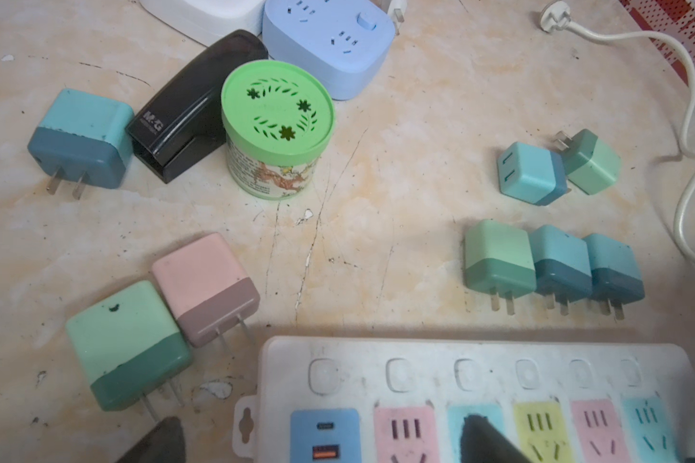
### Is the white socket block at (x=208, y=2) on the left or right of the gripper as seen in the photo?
I'm going with left.

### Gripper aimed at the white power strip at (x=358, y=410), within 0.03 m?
No.

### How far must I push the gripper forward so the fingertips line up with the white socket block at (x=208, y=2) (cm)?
23.1 cm more.

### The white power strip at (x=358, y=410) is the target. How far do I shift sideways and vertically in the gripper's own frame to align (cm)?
You'd move 1.9 cm right and 5.0 cm down.

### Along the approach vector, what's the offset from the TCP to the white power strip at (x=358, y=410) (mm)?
It's 49 mm.

